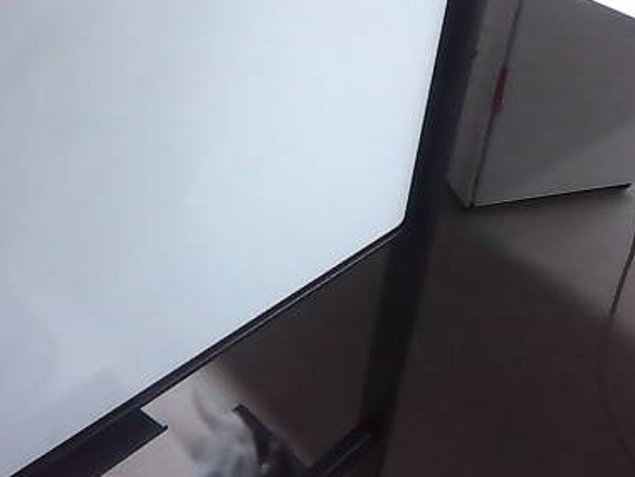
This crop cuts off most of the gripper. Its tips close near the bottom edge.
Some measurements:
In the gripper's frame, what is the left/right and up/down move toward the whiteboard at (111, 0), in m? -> left 0.108 m, down 0.042 m
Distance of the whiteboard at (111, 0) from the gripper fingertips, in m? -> 0.342 m
